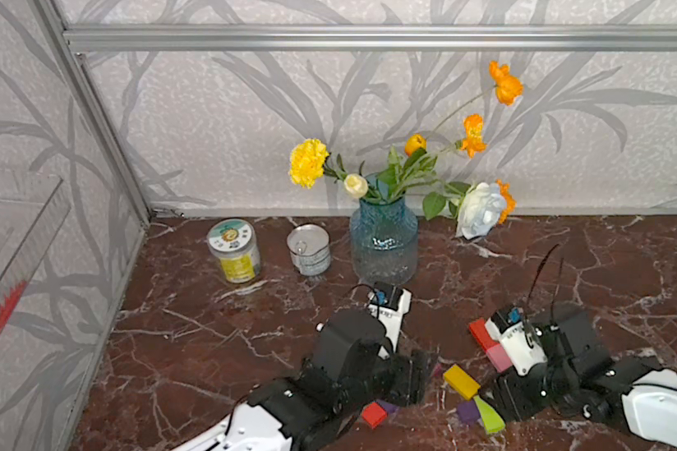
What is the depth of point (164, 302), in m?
1.100
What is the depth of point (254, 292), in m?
1.118
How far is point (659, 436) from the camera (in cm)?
60.9
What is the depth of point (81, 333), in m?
1.052
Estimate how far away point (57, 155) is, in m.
0.987
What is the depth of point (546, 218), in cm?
122.7
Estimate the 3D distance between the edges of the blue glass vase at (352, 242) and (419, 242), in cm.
11.7
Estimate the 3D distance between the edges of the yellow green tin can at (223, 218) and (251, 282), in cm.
12.5
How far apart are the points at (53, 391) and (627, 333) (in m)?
0.959
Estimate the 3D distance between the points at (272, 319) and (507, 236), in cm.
48.3
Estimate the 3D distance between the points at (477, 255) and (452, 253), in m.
0.050
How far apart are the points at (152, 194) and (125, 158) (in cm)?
10.9
